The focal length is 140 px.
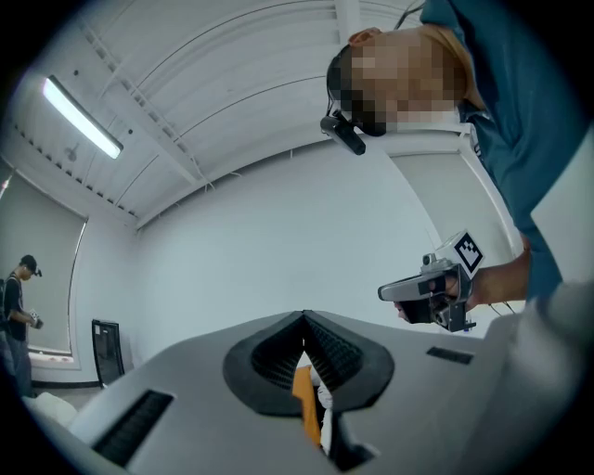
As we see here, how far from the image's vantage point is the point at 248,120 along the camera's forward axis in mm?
1116

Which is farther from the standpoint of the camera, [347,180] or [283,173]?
[283,173]

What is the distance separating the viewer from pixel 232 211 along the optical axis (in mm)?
1349

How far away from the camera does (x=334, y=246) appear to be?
3.224 ft

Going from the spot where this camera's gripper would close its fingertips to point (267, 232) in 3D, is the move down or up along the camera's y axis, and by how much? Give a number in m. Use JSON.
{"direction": "up", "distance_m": 0.103}

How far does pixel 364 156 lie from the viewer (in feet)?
4.05

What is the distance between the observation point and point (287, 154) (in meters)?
1.48

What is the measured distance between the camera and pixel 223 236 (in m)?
1.27

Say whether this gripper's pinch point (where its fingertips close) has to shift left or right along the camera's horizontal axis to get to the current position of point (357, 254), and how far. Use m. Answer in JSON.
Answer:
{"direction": "right", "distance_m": 0.406}

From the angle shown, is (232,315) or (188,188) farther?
(188,188)

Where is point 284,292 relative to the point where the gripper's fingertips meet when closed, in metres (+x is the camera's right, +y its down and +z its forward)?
(-0.103, 0.331, 0.836)

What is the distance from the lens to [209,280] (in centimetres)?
113.1

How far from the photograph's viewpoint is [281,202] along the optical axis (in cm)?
123.3

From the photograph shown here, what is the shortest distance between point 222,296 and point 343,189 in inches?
54.21

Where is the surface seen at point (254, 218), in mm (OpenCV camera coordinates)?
(-395, -182, 1243)

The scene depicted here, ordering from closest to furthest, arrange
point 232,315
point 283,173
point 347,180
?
point 232,315, point 347,180, point 283,173

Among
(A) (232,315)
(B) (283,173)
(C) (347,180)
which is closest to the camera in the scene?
(A) (232,315)

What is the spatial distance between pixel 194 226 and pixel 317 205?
142.8 cm

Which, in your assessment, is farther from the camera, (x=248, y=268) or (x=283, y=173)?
(x=283, y=173)

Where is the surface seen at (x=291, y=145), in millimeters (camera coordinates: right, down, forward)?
(-63, -974, 1301)

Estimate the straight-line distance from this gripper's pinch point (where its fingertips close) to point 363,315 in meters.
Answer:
0.89

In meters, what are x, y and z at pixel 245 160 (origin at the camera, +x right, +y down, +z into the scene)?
(-0.570, -0.854, 1.355)

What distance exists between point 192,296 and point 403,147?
284.7 centimetres

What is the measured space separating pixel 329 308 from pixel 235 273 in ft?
2.59

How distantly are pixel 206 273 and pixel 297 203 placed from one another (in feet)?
3.50

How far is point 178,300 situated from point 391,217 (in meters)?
2.14

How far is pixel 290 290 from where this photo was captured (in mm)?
942
